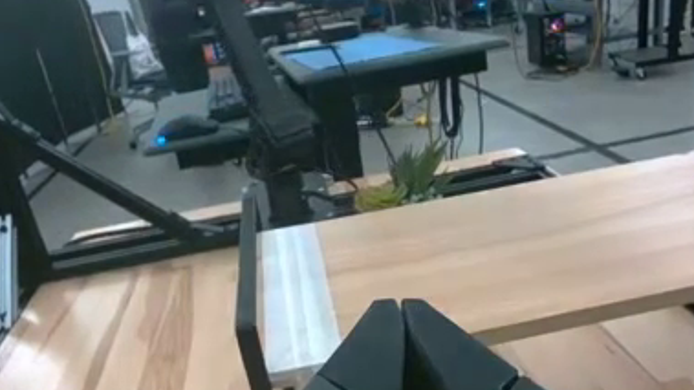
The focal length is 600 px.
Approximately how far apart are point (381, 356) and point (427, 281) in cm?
30.7

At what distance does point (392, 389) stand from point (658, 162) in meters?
0.520

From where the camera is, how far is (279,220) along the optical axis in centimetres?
84.6

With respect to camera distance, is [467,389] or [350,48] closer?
[467,389]

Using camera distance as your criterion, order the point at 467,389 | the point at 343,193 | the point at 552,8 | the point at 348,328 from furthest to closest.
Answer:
the point at 552,8
the point at 343,193
the point at 348,328
the point at 467,389

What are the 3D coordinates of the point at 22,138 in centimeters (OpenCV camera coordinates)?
(-41.5, -7.2, 75.7)

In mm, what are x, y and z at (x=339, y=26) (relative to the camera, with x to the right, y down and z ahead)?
(-21, -474, 1697)

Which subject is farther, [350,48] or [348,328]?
[350,48]

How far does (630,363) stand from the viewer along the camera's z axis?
1.628ft

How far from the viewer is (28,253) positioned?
2.613 ft

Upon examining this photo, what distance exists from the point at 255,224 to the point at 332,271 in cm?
8.2

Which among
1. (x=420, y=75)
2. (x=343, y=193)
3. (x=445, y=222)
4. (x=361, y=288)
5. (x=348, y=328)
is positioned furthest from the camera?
(x=420, y=75)

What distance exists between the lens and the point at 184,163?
119.0 cm

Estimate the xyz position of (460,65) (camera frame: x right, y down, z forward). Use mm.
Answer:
(248, -283, 1312)

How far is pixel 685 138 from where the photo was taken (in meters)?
3.200

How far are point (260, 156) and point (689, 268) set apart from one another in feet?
1.891

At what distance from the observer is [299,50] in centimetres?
154.4

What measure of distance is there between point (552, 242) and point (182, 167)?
0.922m

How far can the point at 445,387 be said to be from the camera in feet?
0.234

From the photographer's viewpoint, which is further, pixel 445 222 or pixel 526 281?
pixel 445 222

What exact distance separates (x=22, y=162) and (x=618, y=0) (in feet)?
17.432

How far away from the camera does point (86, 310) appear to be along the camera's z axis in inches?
28.64

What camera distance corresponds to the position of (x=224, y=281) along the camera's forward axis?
2.446ft
